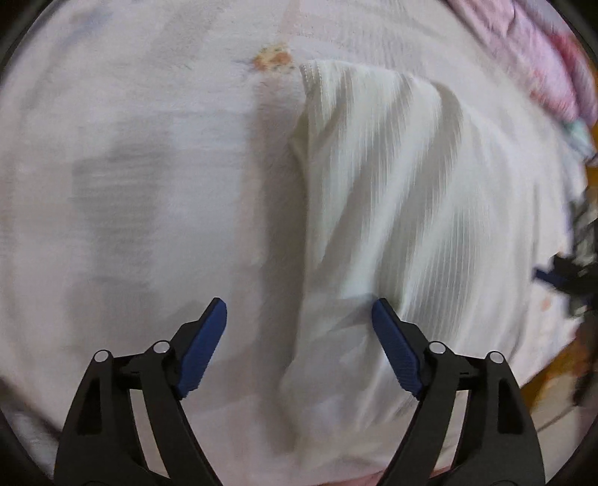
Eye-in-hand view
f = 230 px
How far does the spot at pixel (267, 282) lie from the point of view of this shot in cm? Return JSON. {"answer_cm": 17.7}
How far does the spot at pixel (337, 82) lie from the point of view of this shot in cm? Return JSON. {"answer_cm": 11.3}
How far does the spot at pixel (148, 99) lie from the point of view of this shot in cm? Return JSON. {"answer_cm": 14.7}
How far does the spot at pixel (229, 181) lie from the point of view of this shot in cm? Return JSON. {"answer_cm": 16.8}
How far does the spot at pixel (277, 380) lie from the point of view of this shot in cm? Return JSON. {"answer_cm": 18.1}
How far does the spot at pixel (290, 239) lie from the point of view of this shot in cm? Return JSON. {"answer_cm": 17.9}
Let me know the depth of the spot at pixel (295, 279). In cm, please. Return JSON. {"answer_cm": 18.1}
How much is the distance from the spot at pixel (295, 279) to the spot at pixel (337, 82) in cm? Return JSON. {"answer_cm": 14.4}
